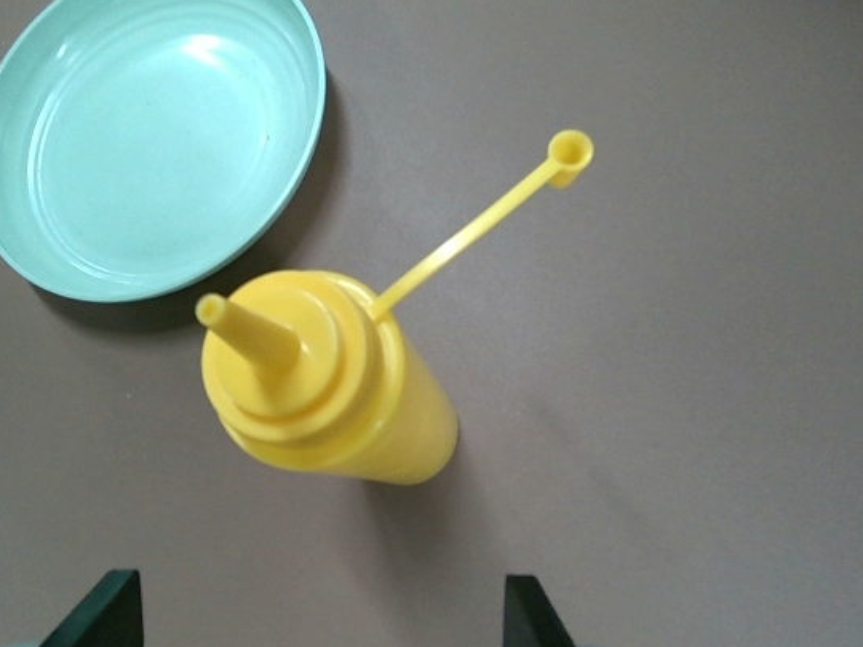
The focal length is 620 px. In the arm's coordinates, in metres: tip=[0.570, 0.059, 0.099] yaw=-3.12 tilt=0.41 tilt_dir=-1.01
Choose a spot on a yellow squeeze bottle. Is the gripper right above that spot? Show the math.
Yellow squeeze bottle: pixel (318, 384)
Spot straight below the gripper: (396, 559)
Offset right in the image ≈ 0.012 m, ignoring height (the point only appears left of the landing spot because of the viewpoint)
Offset up in the image ≈ 0.045 m
Image right, in the arm's axes = (cos(yaw), sin(yaw)) = (cos(-3.12), sin(-3.12)) = (-1.000, -0.022)
Image up, in the arm's axes = (-sin(yaw), cos(yaw)) = (0.022, -1.000)
Move = offset right × image right + offset up × image up = 0.012 × (-1.000, -0.022) + 0.045 × (0.022, -1.000) = (-0.011, -0.045) m
Goal = tip + move = (0.570, 0.059) + (-0.011, -0.045) = (0.559, 0.014) m
Length of the move = √((-0.011)² + (-0.045)²) = 0.046 m
Lined up (within 0.02 m)? 0.046 ≥ 0.02, so no
